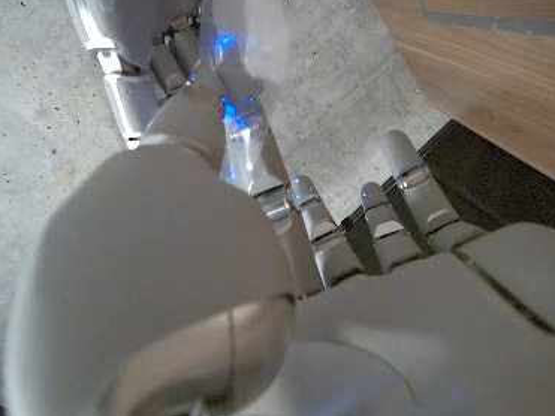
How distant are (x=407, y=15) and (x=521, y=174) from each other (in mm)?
313

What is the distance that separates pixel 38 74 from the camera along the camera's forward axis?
0.704m

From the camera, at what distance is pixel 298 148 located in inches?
31.96

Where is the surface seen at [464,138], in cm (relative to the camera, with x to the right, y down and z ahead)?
(39.6, -13.5, 67.2)

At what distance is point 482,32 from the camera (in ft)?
1.264

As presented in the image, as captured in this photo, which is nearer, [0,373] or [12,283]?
[12,283]

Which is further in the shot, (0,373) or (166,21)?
(0,373)

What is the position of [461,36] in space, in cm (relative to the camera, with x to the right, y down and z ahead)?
(25.3, -21.6, 43.3)

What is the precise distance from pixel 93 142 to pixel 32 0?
0.849 feet

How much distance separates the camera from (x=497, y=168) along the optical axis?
0.563 meters

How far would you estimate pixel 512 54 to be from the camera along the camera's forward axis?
359 mm

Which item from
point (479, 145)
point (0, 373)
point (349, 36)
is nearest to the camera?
point (479, 145)

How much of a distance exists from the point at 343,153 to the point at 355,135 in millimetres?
50

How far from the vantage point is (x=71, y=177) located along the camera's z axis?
2.650 feet

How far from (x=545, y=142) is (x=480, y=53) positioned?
138mm

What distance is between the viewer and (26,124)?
0.749 m

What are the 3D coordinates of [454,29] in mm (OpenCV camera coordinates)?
(248, -230, 444)

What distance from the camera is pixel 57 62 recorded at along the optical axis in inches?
27.42

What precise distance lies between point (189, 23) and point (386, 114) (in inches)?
25.56

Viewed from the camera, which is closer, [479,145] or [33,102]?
[479,145]

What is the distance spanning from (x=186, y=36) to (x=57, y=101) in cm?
64.2

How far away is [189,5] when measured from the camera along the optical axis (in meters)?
0.222

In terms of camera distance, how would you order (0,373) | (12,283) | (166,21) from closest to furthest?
(166,21)
(12,283)
(0,373)
